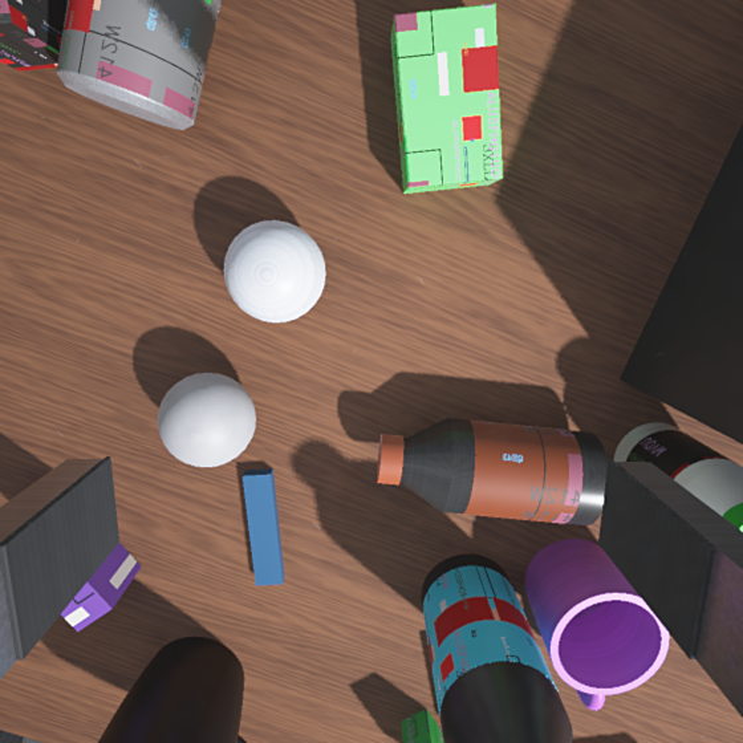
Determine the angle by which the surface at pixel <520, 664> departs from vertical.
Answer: 0°
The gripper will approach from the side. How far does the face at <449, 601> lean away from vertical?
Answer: 0°
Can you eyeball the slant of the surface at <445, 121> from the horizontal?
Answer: 0°
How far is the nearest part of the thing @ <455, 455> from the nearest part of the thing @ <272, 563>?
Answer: 7.1 cm
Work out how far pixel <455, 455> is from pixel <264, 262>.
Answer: 15.0 cm
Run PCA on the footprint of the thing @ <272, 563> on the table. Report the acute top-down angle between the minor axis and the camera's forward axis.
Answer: 87°
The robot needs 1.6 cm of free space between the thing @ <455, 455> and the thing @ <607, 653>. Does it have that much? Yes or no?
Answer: yes
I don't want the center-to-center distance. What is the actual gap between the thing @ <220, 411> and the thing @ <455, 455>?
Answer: 7.8 cm
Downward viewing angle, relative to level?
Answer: 77°
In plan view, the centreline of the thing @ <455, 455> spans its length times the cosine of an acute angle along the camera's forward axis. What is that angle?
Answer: 81°
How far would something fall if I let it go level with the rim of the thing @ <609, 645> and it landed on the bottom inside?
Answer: 6.0 cm
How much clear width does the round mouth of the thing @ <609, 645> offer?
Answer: 6.2 cm
